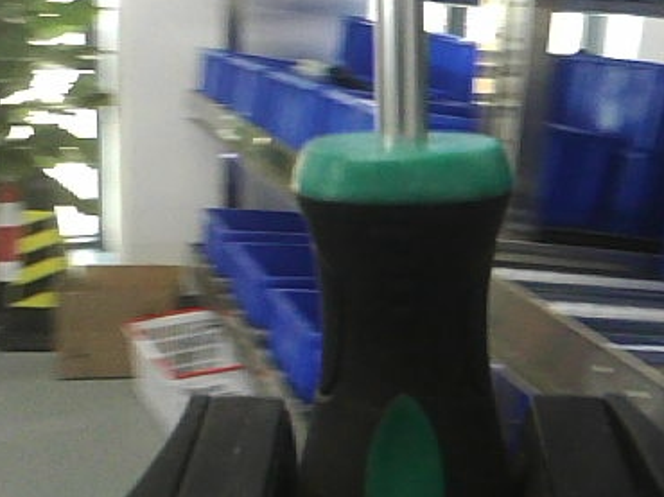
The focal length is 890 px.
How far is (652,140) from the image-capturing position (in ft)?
4.879

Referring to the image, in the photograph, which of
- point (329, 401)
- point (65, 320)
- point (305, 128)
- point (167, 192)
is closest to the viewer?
point (329, 401)

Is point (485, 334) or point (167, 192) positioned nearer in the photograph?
point (485, 334)

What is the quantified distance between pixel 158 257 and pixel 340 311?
10.432 ft

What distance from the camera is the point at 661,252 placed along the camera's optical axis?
1501mm

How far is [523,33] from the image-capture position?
121.5 cm

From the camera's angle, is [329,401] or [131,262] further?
[131,262]

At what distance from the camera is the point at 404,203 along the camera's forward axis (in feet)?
0.339

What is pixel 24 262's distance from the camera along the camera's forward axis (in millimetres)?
3164

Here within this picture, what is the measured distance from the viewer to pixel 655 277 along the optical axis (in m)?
1.323

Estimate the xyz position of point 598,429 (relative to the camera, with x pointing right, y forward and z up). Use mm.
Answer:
(31, 102, -21)

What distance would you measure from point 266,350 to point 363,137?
6.979 ft

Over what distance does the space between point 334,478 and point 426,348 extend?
19mm

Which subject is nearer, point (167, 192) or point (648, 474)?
point (648, 474)

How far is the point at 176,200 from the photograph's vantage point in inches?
125.03

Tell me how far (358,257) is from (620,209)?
1529 mm

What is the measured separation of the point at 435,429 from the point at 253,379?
212.9cm

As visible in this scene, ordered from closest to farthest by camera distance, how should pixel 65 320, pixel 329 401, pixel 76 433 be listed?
pixel 329 401 < pixel 76 433 < pixel 65 320

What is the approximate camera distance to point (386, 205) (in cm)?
10.3

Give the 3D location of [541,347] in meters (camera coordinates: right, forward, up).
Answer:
(0.219, 0.918, -0.104)

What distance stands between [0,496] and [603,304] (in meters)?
1.745

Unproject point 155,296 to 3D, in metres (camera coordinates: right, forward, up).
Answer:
(-0.565, 2.932, -0.156)

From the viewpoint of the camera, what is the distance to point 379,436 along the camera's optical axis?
0.345ft
